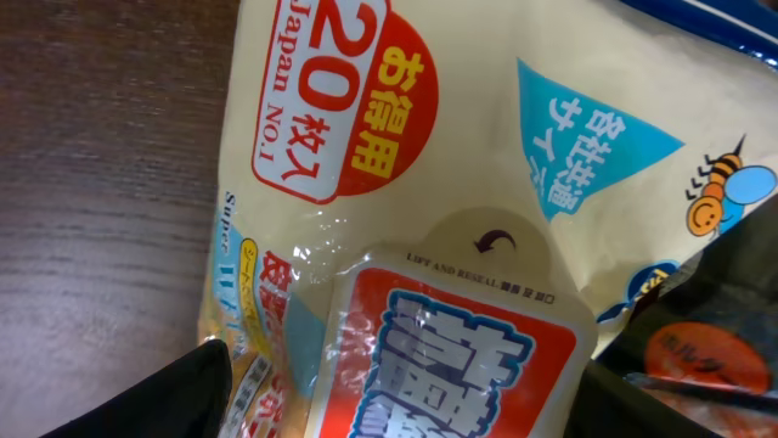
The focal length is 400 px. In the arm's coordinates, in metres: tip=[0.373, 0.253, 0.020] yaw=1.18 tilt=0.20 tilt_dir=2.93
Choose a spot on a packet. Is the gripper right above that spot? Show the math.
Packet: at (495, 153)
Spot straight below the gripper: (384, 362)
Gap right in the image ≈ 0.019 m
Gap up in the image ≈ 0.051 m
Image right, in the arm's axes = (cos(yaw), sin(yaw)) = (cos(1.18), sin(1.18)) = (0.381, 0.925)
Image up, in the arm's axes = (-sin(yaw), cos(yaw)) = (-0.925, 0.381)
Move = gap right × image right + gap up × image up = 0.019 × (0.381, 0.925) + 0.051 × (-0.925, 0.381) = (-0.040, 0.037) m
Goal = tip + move = (0.373, 0.253) + (-0.040, 0.037) = (0.333, 0.290) m
Distance to move = √((-0.040)² + 0.037²) = 0.054 m
Lined up (within 0.02 m)? 0.054 ≥ 0.02, so no
